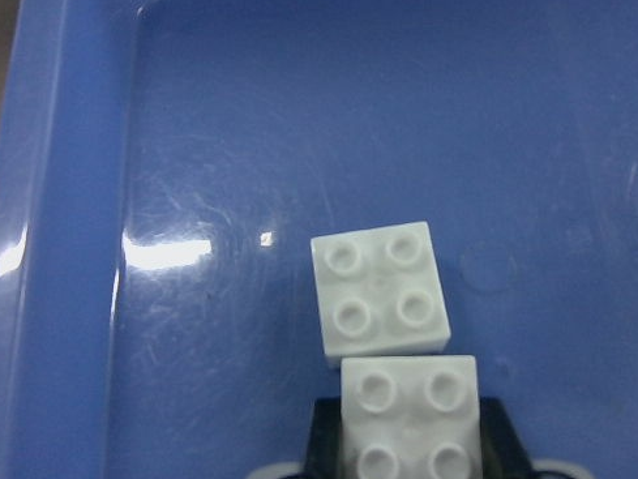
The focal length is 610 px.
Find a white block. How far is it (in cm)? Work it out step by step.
Pixel: (410, 407)
Endpoints: (341, 431), (477, 428)
Apparent size = √((477 − 341)² + (431 − 428)²) = 136 px
Actual size ≈ 3.0 cm
Distance from the camera = focal length × actual size ÷ apparent size = 610 × 3.0 ÷ 136 = 13.5 cm
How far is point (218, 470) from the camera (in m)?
0.16
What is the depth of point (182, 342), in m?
0.17
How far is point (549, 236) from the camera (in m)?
0.18
